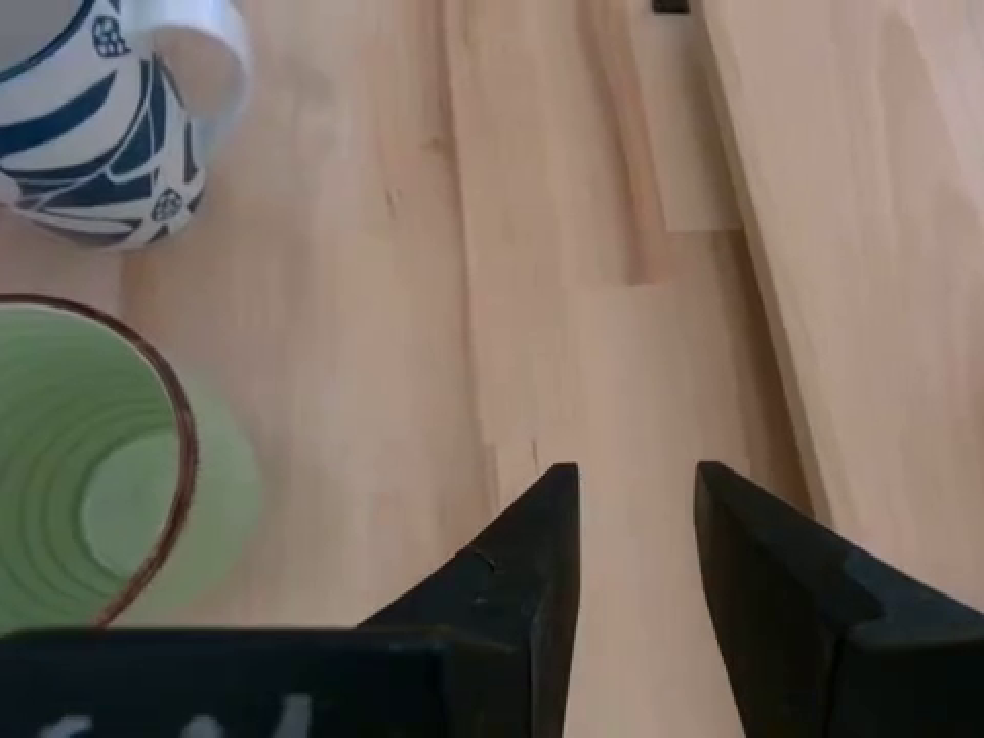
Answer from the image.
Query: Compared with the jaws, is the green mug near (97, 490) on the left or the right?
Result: Left.
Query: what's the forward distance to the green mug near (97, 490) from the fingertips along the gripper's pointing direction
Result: 11.3 cm.
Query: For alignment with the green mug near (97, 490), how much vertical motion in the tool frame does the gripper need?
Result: Down 6.8 cm.
